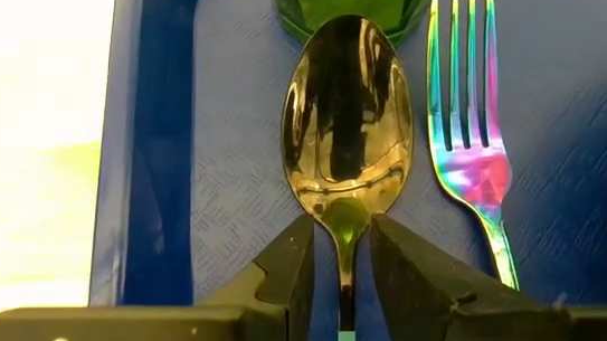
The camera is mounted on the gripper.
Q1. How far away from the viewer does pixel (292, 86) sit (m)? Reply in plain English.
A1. Looks like 0.114 meters.

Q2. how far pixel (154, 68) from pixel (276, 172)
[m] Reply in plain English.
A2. Roughly 0.055 meters in a straight line.

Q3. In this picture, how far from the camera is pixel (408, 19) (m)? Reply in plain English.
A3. Pixel (408, 19) sits about 0.122 meters away.

